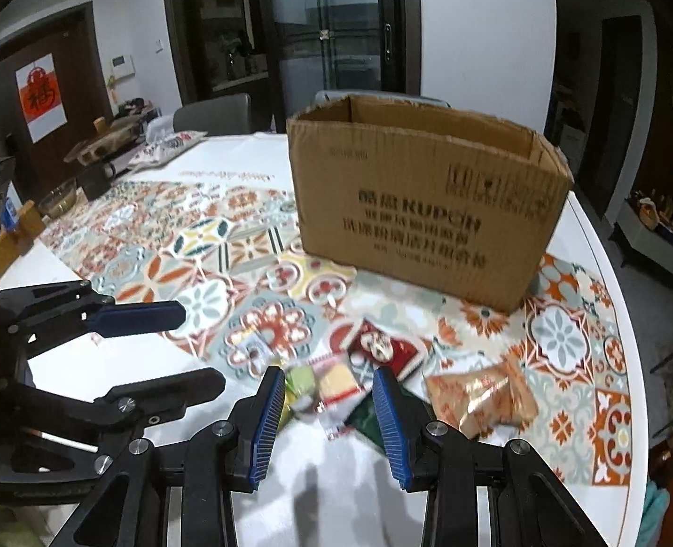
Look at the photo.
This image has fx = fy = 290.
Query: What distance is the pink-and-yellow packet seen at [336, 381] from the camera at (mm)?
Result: 206 millimeters
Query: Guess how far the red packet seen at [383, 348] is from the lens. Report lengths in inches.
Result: 8.4 inches
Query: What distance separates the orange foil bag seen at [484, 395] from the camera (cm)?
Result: 16.2 centimeters
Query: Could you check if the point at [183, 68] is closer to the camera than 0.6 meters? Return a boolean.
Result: False
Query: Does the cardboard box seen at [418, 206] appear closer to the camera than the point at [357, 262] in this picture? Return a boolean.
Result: True
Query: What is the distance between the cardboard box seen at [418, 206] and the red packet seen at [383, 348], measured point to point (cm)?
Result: 11.5 centimeters
